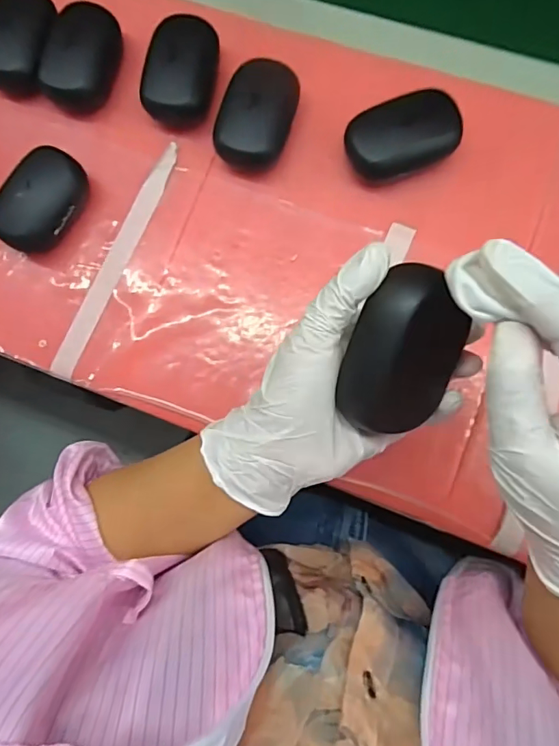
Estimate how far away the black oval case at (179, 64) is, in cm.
38.2
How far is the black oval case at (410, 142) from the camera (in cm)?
35.8
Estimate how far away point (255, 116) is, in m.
0.353
